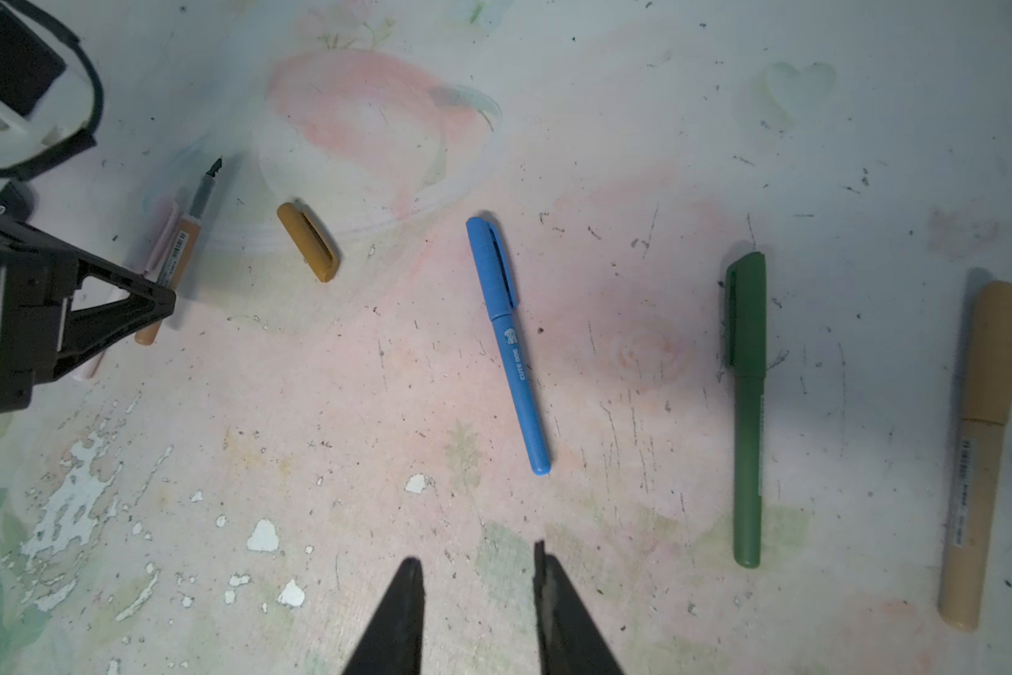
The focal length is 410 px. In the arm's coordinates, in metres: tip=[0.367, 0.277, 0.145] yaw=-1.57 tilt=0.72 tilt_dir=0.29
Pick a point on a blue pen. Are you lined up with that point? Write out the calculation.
Blue pen: at (507, 339)
Where the gripper would land if lowered vertically: (529, 500)
Offset right in the picture ≈ -0.008 m
Offset up in the picture ≈ 0.079 m
Picture right, in the arm's axes = (cos(yaw), sin(yaw)) = (cos(-1.57), sin(-1.57)) = (0.001, -1.000)
Picture up, in the arm's axes = (-sin(yaw), cos(yaw)) = (1.000, 0.001)
Move = offset right × picture right + offset up × picture up = -0.008 × (0.001, -1.000) + 0.079 × (1.000, 0.001) = (0.079, 0.008) m
Target = tip + move = (0.367, 0.277) + (0.079, 0.008) = (0.446, 0.285) m
Length of the move = √(0.079² + 0.008²) = 0.079 m
Lined up (within 0.02 m)? 0.079 ≥ 0.02, so no
